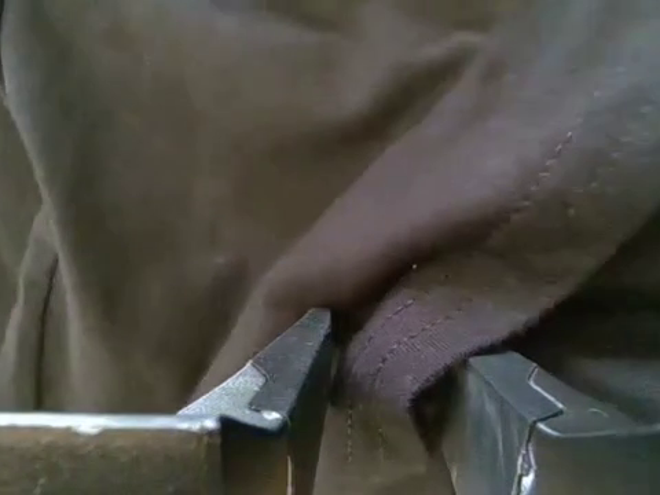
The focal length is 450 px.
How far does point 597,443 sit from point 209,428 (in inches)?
1.51

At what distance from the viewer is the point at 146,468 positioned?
0.036m

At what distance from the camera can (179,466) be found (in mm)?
36

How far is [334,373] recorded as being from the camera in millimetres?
96

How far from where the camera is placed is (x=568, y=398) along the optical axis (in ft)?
0.207

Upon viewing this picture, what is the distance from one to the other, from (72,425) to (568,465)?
0.051 metres

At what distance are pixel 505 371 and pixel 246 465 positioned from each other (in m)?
0.046

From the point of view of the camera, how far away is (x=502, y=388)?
0.066 metres

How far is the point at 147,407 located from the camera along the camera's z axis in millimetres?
155

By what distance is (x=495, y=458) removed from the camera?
0.221 ft

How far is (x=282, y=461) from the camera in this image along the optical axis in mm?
58

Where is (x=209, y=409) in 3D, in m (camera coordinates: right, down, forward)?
(-0.016, 0.022, 0.059)

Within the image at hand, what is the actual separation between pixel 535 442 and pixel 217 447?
0.041 meters

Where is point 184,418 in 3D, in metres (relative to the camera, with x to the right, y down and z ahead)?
(-0.012, 0.014, 0.037)

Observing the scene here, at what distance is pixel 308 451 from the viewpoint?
3.08 inches

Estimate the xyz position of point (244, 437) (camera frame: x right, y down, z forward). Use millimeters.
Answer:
(-8, 18, 42)
